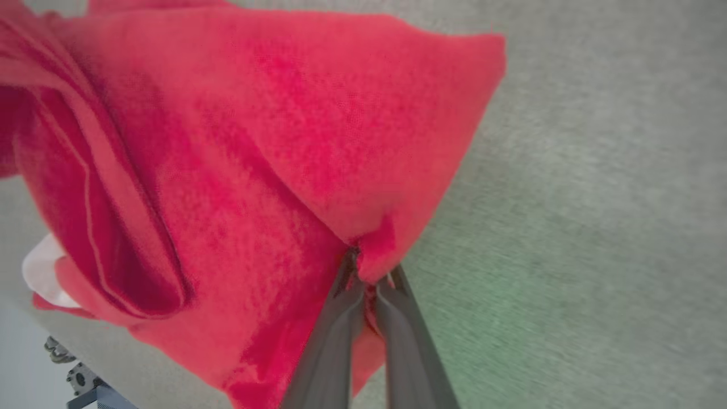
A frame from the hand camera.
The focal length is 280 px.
need distance the spot at (197, 380) to the spot at (660, 325)
Measure in mm. Reply in plain English.
=> It comes to 228 mm.
need distance the spot at (444, 217) to the spot at (667, 257)
Measure in mm. Reply in plain English.
=> It comes to 85 mm.
need distance the spot at (82, 388) to the spot at (505, 342)
Measure in mm. Reply in plain English.
=> It comes to 660 mm.
What's the z-distance of the spot at (660, 325) from the camera (mm)? Reply in plain English.
=> The depth is 102 mm.
Please compare the spot at (444, 217) and the spot at (197, 380) and say which is nearer to the camera. Reply in plain English.
=> Pretty sure it's the spot at (444, 217).
The spot at (667, 257) or the spot at (82, 388), farther from camera? Reply in plain English.
=> The spot at (82, 388) is the farther one.
How far back from the lens is the spot at (585, 26) (mm)? Reply in plain English.
=> Around 106 mm.
